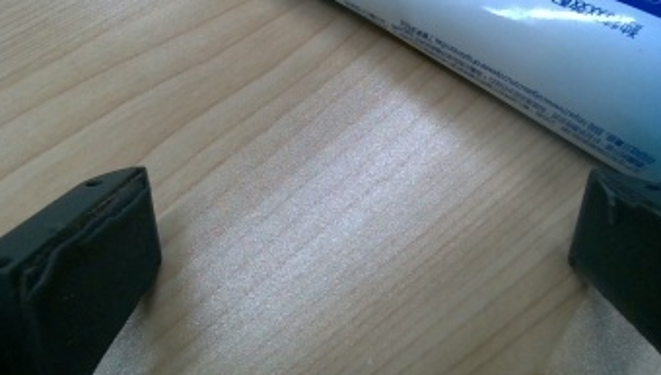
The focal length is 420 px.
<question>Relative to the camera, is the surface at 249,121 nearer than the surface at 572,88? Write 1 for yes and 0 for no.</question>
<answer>0</answer>
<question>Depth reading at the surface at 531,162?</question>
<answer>Maybe 10.8 cm.</answer>
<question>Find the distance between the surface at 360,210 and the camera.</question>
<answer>It's 10.2 cm away.</answer>
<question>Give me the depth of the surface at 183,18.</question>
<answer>Somewhere near 12.6 cm.</answer>
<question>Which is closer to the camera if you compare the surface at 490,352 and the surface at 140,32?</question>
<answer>The surface at 490,352 is closest.</answer>
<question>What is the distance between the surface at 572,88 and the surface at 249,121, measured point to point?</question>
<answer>They're about 7.7 cm apart.</answer>
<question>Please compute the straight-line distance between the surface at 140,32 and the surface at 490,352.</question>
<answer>Around 12.6 cm, point to point.</answer>
